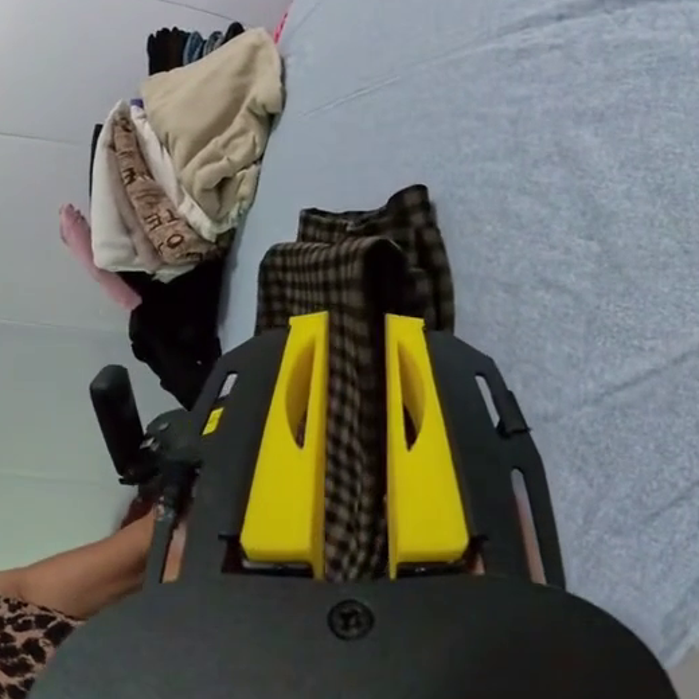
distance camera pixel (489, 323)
~0.209 m
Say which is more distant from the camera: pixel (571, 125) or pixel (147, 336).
pixel (147, 336)
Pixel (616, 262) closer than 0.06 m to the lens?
no
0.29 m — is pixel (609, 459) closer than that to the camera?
yes
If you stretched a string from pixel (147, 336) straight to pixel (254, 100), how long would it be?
~0.560 m
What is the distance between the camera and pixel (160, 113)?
~0.632 m
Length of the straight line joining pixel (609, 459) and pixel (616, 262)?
~0.090 m
